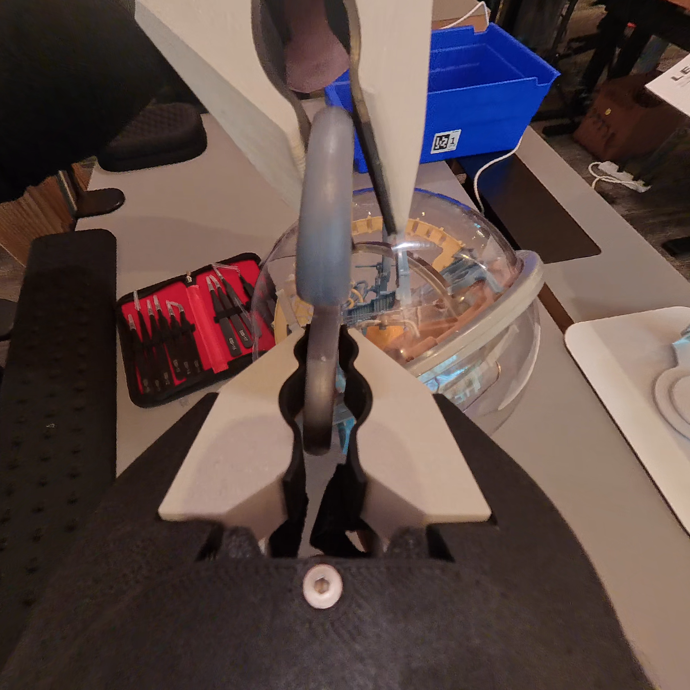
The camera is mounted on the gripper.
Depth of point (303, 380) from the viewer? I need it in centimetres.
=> About 11 centimetres.
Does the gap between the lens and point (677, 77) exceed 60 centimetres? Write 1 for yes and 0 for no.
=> 0
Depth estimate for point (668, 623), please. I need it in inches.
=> About 9 inches.
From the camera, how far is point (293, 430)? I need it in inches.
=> About 3 inches.
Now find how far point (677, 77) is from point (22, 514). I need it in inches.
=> About 25 inches.
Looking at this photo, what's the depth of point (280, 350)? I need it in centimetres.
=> About 11 centimetres.
